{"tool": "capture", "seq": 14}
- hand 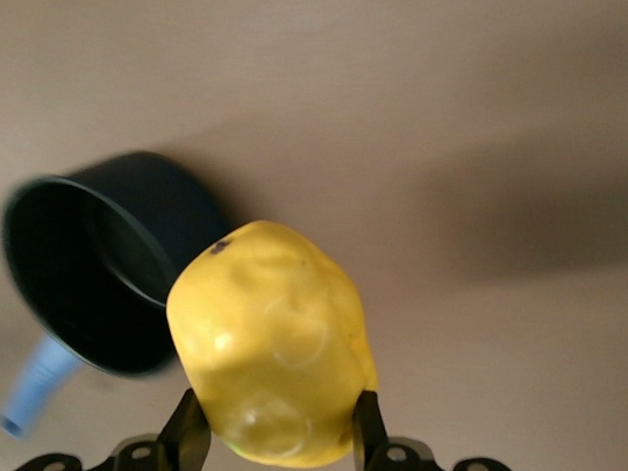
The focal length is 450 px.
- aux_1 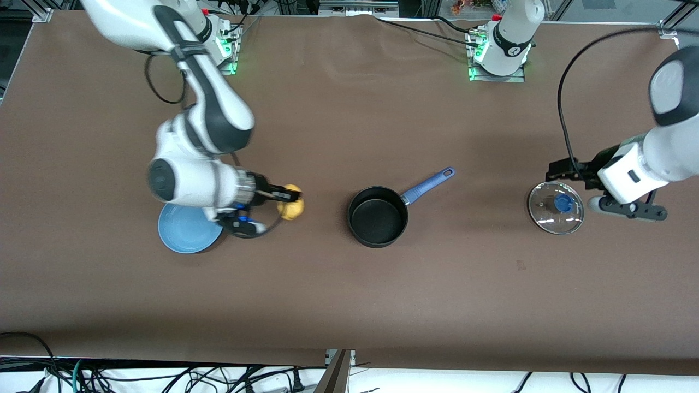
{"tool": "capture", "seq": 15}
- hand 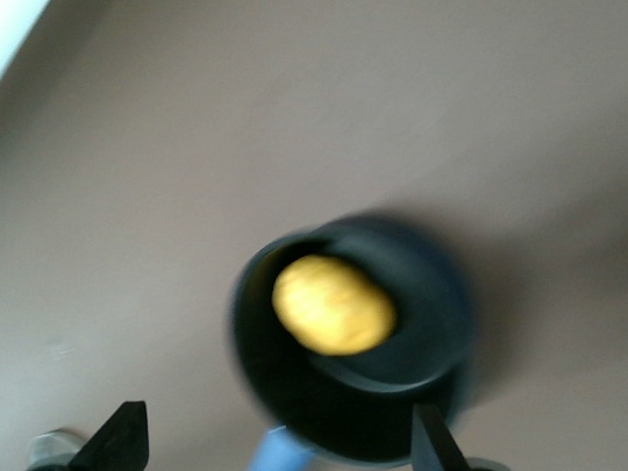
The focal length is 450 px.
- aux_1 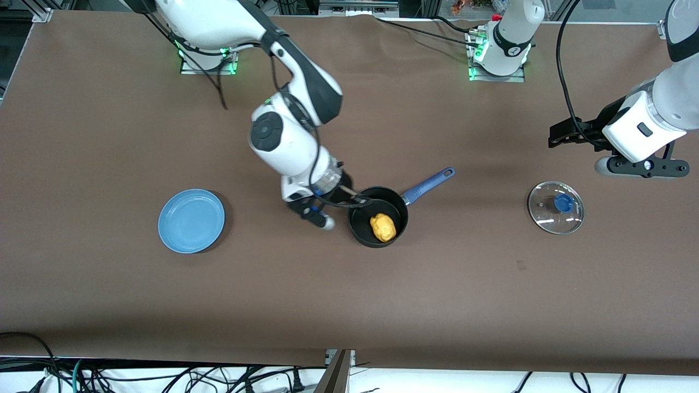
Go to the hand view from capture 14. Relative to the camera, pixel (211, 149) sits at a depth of 0.345 m.
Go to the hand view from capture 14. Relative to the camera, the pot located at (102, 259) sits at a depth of 0.431 m.
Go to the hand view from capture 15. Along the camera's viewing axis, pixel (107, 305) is 0.535 m out.
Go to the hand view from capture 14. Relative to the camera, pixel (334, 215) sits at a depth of 0.330 m.
